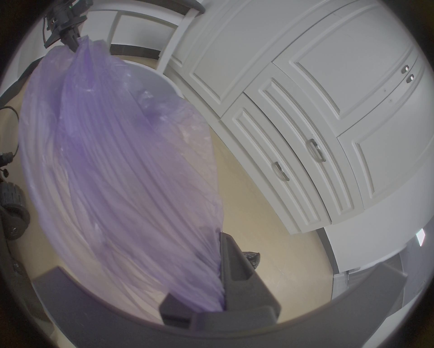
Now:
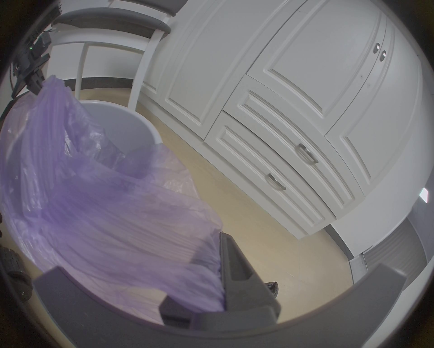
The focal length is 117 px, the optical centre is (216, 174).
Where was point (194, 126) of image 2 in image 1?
[214, 103]
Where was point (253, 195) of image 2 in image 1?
[256, 180]
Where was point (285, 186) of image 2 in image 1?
[289, 177]
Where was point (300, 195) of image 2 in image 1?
[301, 190]
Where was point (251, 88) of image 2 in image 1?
[274, 76]
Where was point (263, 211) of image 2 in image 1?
[263, 198]
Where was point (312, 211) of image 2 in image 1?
[310, 209]
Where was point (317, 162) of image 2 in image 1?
[324, 160]
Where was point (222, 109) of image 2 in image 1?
[242, 91]
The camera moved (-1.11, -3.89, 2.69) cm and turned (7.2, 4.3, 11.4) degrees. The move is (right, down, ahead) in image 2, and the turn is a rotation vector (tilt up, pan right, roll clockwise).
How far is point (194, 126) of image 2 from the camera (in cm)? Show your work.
Match in image 1: (214, 103)
Lens distortion: too large to triangulate
Depth by eye ≈ 57.5 cm
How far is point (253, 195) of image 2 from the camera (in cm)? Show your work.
Match in image 1: (256, 180)
Lens distortion: small
With the camera's turn undone = (256, 180) rotated by (-7.2, -4.3, -11.4) degrees = (249, 187)
Shift in y = 187 − 195 = -8 px, too small to triangulate
Depth by eye ≈ 59.2 cm
